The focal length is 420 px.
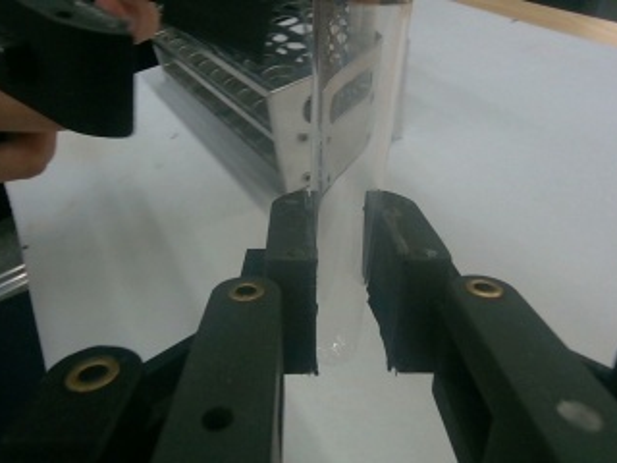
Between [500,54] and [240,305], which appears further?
[500,54]

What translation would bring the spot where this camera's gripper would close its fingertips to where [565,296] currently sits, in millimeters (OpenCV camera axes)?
(117, 25, 92)

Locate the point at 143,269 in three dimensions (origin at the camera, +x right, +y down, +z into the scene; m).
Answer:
(-0.098, 0.022, 0.250)

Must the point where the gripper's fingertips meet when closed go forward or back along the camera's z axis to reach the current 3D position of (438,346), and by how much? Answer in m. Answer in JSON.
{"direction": "back", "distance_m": 0.033}

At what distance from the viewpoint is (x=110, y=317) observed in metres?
0.228

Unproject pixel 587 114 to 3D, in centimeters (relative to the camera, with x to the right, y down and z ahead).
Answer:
(20.4, -8.6, 30.4)

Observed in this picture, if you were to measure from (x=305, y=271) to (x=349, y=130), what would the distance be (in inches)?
1.03

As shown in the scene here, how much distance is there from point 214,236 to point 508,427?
8.93 inches

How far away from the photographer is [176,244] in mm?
261

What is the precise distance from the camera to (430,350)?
8.2 centimetres

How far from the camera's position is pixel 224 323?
65 mm

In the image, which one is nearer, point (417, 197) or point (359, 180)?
point (359, 180)

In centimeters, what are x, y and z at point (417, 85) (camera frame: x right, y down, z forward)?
(9.4, -12.6, 36.2)

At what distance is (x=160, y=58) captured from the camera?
1.331ft

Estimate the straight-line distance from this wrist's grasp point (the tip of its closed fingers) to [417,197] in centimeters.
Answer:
16.6

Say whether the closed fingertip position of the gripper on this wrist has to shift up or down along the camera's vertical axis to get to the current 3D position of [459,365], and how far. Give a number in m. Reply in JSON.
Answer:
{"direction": "down", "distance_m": 0.017}

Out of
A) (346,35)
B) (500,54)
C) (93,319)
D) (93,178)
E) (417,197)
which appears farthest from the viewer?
(500,54)

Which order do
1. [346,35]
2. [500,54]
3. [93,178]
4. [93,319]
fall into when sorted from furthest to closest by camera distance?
[500,54] → [93,178] → [93,319] → [346,35]

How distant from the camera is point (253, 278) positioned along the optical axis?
0.249 feet

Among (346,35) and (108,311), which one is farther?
(108,311)

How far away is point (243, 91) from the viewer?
26.7 cm

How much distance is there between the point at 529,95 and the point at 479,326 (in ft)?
1.087

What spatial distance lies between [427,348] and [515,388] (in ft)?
0.102

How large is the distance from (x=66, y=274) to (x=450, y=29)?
1.370 ft

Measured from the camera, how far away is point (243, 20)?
13.3cm

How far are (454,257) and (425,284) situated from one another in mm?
162

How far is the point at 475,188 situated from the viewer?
0.265m
